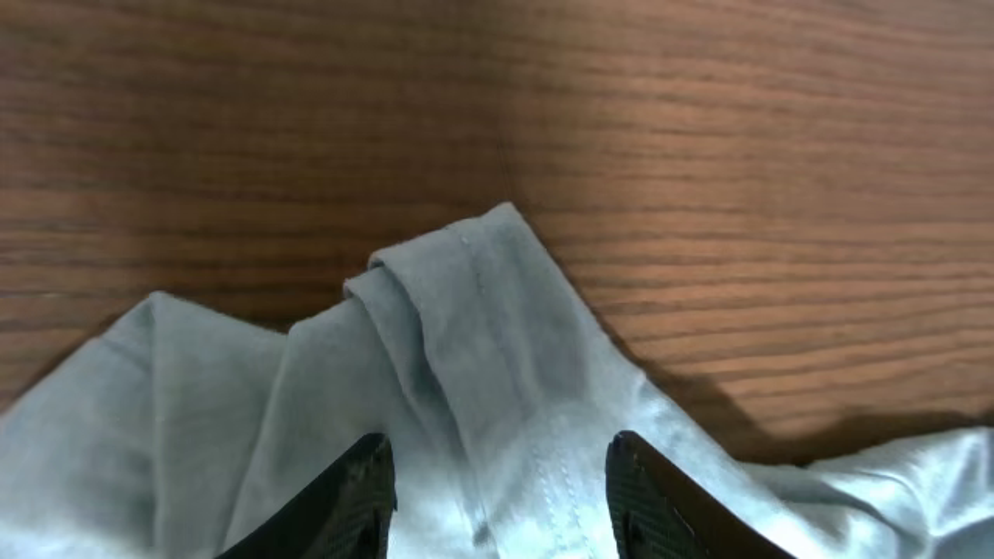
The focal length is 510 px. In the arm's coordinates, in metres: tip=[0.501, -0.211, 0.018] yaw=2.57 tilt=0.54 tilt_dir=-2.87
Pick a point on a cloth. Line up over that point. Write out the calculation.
Cloth: pixel (202, 409)
Where the gripper would land: (472, 433)
Offset right in the picture ≈ -0.051 m
Offset up in the picture ≈ 0.010 m
Picture right, in the arm's axes = (cos(yaw), sin(yaw)) = (cos(2.57), sin(2.57)) = (-0.841, 0.541)
Picture up, in the arm's axes = (-sin(yaw), cos(yaw)) = (-0.541, -0.841)
Move = offset right · picture right + offset up · picture up = -0.051 · (-0.841, 0.541) + 0.010 · (-0.541, -0.841) = (0.037, -0.036) m
Target = tip + move = (0.501, -0.211) + (0.037, -0.036) = (0.538, -0.247) m
Length of the move = √(0.037² + (-0.036)²) = 0.052 m
Lined up already (within 0.02 m)? 0.052 ≥ 0.02, so no
